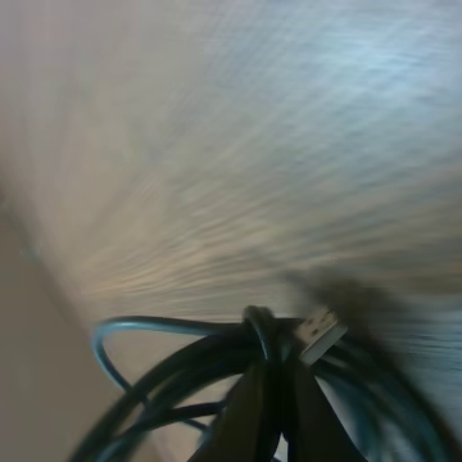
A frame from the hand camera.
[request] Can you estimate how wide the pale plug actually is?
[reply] 0.5 inches
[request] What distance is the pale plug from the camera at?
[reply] 4.2 inches
